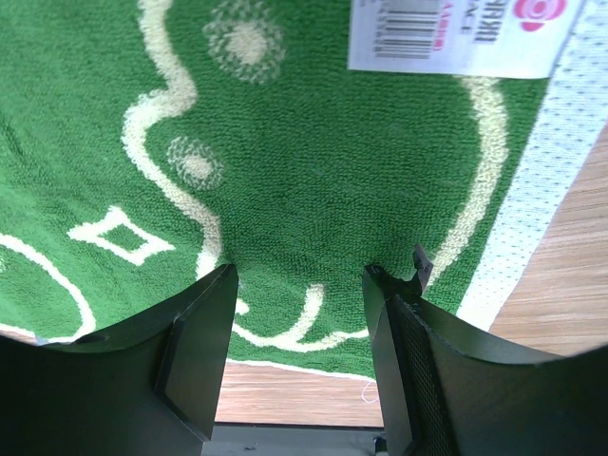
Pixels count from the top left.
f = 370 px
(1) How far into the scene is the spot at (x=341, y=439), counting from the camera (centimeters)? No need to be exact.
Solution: 28 cm
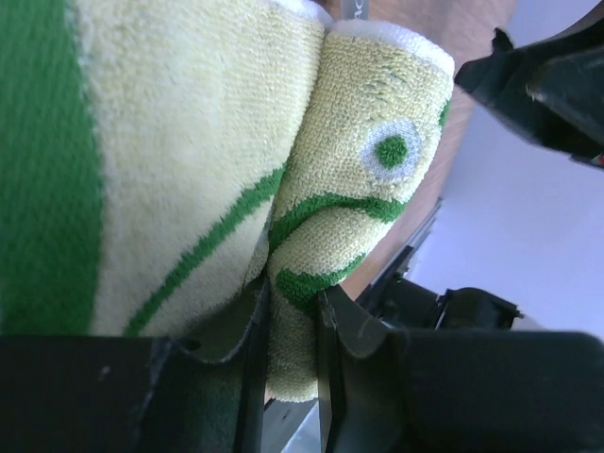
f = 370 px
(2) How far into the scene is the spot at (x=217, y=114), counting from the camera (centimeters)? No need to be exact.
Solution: 8 cm
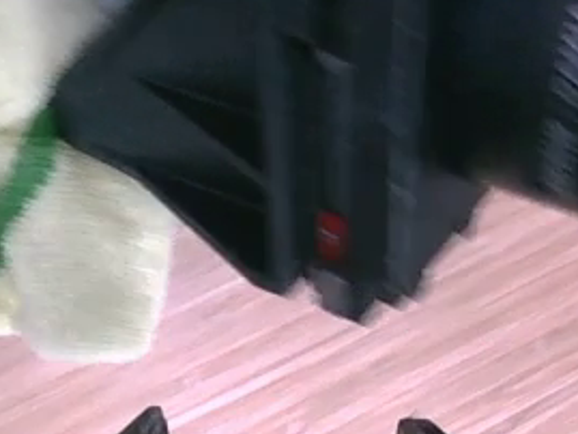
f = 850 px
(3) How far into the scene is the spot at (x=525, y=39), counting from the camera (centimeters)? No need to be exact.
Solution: 11 cm
